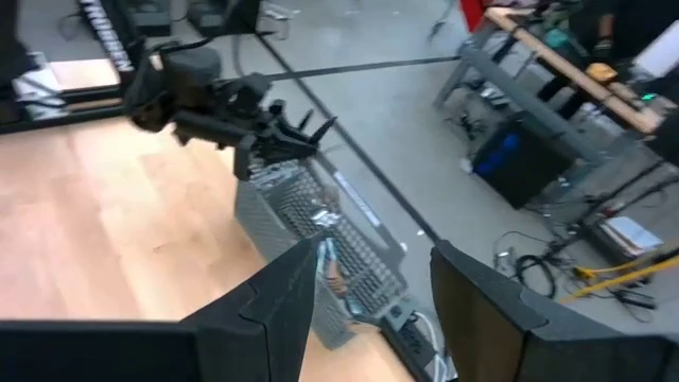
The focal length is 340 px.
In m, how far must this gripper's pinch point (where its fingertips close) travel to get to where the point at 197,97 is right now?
0.419

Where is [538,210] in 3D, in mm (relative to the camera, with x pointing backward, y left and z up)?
(-2376, -1377, -125)

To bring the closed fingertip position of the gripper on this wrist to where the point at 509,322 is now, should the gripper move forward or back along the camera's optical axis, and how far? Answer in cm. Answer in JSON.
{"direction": "back", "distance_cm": 4.5}

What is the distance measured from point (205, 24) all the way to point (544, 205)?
2654 mm

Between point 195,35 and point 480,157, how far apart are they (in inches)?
84.15

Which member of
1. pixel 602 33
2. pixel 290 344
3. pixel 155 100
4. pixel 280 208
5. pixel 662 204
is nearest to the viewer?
pixel 290 344

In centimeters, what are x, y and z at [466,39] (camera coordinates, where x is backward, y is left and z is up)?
(-403.9, -148.6, 181.2)

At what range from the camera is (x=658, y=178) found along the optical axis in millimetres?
2250

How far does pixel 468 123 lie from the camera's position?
2798mm

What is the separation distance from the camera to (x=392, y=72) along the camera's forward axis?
2.989 metres

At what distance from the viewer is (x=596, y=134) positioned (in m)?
2.260

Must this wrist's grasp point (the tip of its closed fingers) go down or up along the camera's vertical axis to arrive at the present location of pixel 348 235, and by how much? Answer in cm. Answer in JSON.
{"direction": "down", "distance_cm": 4.6}

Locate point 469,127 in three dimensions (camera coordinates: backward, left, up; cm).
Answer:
(-279.3, -104.9, 52.9)

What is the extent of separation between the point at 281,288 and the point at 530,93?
2635mm

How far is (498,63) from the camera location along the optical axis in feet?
8.558

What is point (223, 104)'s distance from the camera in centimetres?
46.7

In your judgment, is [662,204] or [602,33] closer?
[602,33]

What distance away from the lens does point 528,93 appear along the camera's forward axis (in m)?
2.272

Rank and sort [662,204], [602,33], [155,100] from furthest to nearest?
1. [662,204]
2. [602,33]
3. [155,100]

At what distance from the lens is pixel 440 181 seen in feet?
7.409

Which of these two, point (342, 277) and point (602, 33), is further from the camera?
point (602, 33)

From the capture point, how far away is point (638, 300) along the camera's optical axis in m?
2.127

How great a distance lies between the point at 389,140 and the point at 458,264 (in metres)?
2.332

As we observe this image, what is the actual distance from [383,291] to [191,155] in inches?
18.52

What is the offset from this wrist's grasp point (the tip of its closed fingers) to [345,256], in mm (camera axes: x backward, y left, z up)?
(-429, 4, -81)

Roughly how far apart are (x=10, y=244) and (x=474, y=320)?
0.654 meters

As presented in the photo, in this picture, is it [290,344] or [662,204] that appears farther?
[662,204]
